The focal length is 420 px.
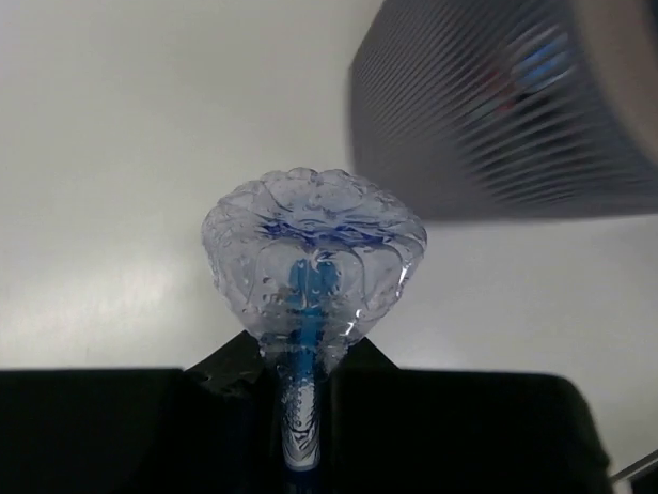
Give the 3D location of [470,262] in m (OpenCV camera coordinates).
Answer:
(0.150, 0.017, 0.444)

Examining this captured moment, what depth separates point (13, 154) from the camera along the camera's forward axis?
0.332m

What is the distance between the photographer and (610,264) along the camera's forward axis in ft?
1.632

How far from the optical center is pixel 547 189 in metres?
0.211

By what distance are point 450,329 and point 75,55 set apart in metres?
0.426

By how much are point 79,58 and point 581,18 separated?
366 millimetres

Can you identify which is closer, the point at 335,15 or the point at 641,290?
the point at 335,15

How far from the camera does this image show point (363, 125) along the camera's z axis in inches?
14.61

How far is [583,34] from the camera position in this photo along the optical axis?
0.462ft

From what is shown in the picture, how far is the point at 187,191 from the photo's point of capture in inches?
14.47

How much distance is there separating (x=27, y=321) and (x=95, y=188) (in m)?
0.119

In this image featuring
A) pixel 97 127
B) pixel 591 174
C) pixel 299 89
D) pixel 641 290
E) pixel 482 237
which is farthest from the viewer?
pixel 641 290

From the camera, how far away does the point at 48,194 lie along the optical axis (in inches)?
13.31

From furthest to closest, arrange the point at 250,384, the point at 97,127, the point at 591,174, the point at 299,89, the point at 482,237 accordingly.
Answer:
the point at 482,237 > the point at 299,89 > the point at 97,127 > the point at 591,174 > the point at 250,384

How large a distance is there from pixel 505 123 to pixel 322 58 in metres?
0.259

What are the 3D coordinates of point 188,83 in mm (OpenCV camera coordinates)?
(-124, -143, 370)

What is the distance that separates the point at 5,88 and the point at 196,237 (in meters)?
0.187

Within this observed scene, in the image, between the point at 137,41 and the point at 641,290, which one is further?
the point at 641,290

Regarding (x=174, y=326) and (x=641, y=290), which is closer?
(x=174, y=326)

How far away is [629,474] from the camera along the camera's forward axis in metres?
0.500

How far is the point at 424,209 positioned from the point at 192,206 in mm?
199

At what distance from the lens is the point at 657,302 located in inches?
20.37

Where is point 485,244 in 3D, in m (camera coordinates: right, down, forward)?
(0.168, -0.003, 0.450)
